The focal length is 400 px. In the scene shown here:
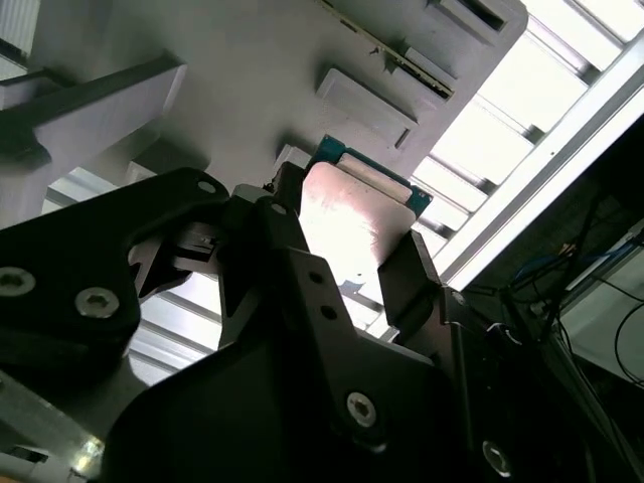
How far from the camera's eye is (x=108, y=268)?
7.3cm

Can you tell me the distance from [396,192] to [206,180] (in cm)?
6.7

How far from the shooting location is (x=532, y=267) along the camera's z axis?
1.223m

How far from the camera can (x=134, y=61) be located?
0.216 meters

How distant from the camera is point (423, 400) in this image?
8.0 cm

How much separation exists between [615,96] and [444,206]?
0.110 m

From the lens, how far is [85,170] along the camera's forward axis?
0.259 metres

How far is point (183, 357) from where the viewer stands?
346 millimetres

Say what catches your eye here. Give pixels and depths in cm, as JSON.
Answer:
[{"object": "cpu", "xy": [352, 216], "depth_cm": 14.7}]

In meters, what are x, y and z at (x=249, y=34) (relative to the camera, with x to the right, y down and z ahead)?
(-0.037, -0.106, 0.207)

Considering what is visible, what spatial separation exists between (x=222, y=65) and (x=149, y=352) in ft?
0.827

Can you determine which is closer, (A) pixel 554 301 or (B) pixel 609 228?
(A) pixel 554 301

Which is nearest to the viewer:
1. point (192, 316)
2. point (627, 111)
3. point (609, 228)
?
point (627, 111)

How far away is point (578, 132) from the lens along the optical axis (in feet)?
0.759

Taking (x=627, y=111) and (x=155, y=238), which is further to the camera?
(x=627, y=111)

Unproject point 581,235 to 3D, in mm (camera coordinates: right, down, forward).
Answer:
(714, -6, 1083)

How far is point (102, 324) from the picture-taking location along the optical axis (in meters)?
0.063

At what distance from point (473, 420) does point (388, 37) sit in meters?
0.190
